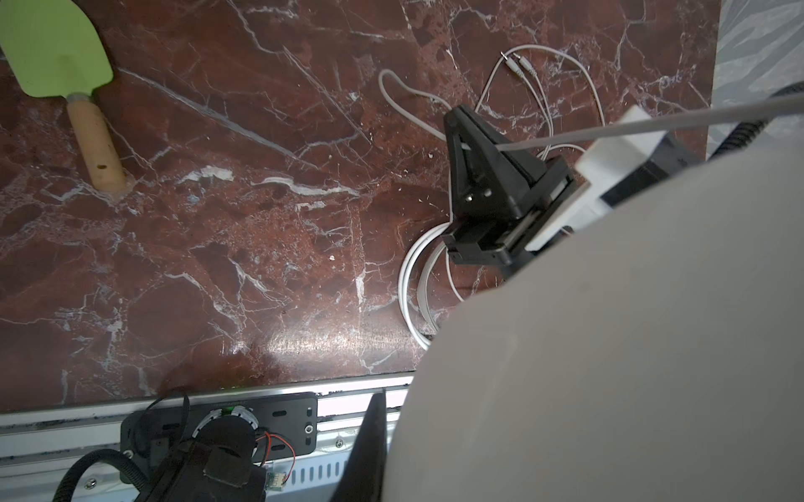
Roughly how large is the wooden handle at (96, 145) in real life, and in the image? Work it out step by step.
Physical size ≈ 8.9 cm
Opposite edges: (79, 97), (113, 191)
Size in the image = sqrt((113 - 79)^2 + (191 - 97)^2) = 100 px
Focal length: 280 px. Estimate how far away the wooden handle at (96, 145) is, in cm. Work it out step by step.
Depth = focal length * physical size / size in the image = 280 * 8.9 / 100 = 24.9 cm
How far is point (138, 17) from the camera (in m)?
0.290
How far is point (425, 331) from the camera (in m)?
0.412
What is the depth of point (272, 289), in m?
0.345
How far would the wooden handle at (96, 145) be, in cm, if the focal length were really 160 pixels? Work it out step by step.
Depth = focal length * physical size / size in the image = 160 * 8.9 / 100 = 14.2 cm
